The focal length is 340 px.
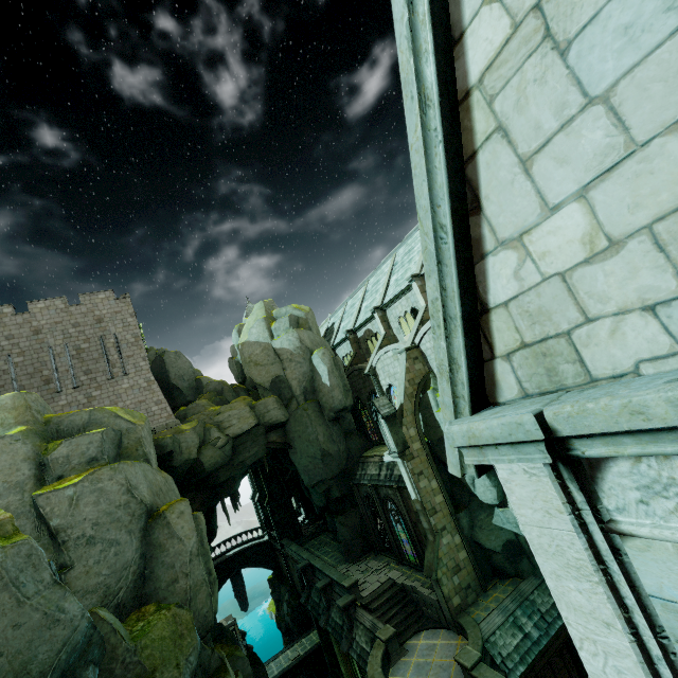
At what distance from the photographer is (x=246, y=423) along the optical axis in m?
26.4

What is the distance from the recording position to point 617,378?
1886 mm

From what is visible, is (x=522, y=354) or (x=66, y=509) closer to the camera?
(x=522, y=354)

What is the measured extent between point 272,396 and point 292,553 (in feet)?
59.8

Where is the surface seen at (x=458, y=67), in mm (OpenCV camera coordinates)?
(783, -1785, 2227)

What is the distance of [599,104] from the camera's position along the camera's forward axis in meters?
1.67

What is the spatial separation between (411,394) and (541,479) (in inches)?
814

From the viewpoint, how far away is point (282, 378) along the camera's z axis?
1168 inches

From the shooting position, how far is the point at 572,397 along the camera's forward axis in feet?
6.29

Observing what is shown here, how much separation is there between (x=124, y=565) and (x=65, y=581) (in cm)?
182

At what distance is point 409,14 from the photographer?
220cm

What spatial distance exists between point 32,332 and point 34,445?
50.3 feet

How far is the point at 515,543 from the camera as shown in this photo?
19812mm

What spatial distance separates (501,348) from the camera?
2455mm

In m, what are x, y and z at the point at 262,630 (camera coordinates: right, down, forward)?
(-11.17, 42.45, 49.31)

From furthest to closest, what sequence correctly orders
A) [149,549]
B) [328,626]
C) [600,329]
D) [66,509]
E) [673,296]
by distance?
1. [328,626]
2. [149,549]
3. [66,509]
4. [600,329]
5. [673,296]

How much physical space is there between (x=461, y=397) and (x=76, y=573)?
54.0ft

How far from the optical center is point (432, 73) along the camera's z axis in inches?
86.1

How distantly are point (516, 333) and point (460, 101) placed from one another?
5.26 feet

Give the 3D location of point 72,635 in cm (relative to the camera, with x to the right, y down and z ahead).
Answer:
(-601, 668, 765)

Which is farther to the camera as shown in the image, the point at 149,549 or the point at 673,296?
the point at 149,549

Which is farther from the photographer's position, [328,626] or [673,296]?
[328,626]

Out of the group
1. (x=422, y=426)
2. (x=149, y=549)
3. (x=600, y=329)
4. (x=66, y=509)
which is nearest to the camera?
(x=600, y=329)
